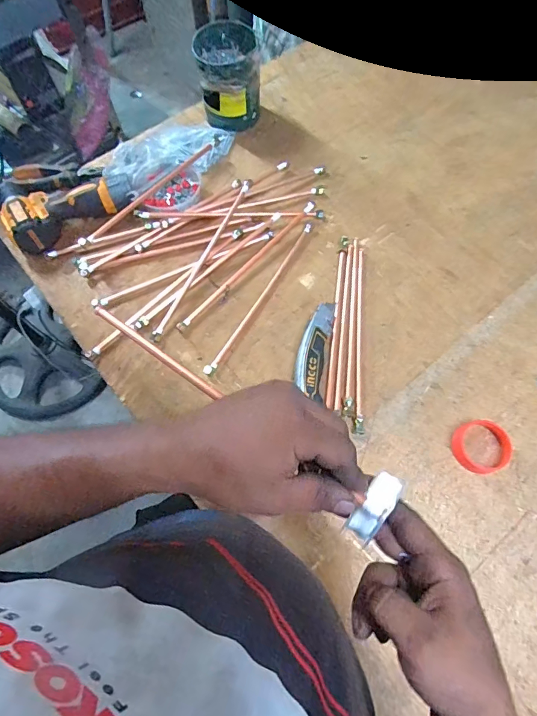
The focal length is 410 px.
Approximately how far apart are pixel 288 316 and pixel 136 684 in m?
0.510

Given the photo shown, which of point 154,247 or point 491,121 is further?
point 491,121

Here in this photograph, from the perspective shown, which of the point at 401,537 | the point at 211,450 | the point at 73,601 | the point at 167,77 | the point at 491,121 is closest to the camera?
the point at 73,601

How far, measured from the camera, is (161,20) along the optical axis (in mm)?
1862

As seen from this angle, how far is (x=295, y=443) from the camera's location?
0.766 feet

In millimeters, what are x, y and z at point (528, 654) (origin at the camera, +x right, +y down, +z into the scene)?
(294, 336, 462)

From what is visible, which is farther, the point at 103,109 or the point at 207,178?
the point at 103,109

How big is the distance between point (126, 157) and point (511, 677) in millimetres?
920

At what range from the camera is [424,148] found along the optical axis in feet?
2.415

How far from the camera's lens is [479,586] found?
19.33 inches

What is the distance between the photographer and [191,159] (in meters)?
0.699

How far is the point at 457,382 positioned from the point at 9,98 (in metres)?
1.923

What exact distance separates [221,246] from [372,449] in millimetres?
383

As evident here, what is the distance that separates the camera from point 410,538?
0.275 m

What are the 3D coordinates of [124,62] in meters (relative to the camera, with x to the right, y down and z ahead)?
(-0.754, -1.553, 2.146)

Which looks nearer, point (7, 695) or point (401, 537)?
point (7, 695)

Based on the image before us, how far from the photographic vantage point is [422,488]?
1.739 ft

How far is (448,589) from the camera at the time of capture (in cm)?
25.4

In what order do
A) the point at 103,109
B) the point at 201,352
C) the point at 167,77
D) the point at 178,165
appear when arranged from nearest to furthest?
the point at 201,352 < the point at 178,165 < the point at 103,109 < the point at 167,77

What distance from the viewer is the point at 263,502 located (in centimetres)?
24.1

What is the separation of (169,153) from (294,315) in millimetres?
380

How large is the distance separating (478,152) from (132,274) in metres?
0.645

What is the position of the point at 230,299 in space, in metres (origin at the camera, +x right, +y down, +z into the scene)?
(-0.059, -0.090, 0.636)
